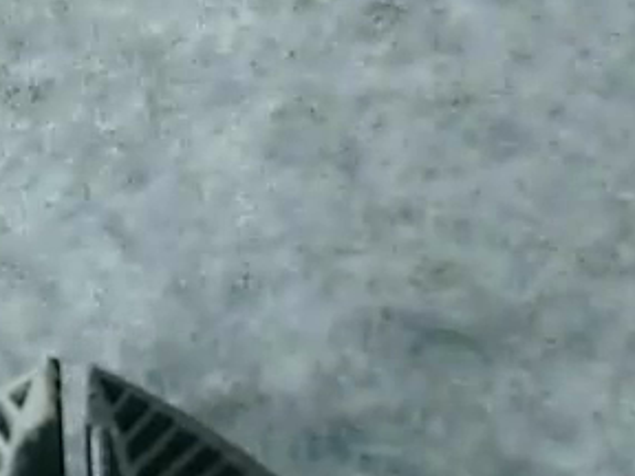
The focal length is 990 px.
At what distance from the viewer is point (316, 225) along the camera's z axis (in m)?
0.18

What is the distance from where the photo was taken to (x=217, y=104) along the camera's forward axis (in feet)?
0.61

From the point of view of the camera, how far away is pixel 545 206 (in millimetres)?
190

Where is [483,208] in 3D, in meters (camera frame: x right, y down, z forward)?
(0.030, -0.005, 0.187)

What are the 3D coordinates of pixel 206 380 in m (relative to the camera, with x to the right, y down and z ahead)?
(-0.018, 0.023, 0.162)

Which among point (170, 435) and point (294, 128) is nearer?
point (170, 435)

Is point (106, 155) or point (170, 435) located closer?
point (170, 435)

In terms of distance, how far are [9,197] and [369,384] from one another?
0.230 ft

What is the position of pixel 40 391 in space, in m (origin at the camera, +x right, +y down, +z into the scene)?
(-0.033, 0.018, 0.115)

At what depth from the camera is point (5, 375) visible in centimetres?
15.5

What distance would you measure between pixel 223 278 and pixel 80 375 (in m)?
0.03

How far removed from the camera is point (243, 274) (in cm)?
17.2

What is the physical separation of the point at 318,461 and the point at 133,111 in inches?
2.87

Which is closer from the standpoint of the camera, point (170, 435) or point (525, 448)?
point (170, 435)

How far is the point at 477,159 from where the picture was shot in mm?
192

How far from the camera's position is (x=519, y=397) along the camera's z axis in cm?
17.1

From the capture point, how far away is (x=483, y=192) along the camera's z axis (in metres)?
0.19

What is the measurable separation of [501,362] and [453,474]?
0.073ft

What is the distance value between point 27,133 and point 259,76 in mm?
46

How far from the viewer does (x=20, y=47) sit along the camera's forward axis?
0.18 metres

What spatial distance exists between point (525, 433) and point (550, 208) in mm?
44
